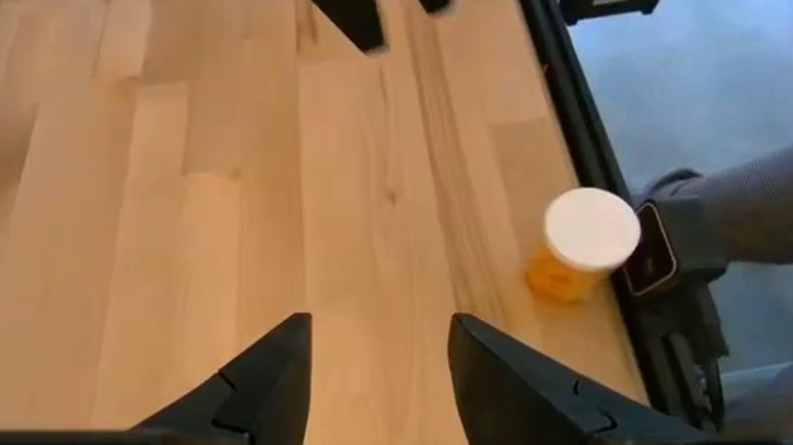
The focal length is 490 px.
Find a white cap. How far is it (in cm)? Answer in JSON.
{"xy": [593, 232], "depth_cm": 24.5}
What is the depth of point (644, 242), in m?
0.269
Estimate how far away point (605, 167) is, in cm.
33.6
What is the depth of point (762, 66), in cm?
127.2
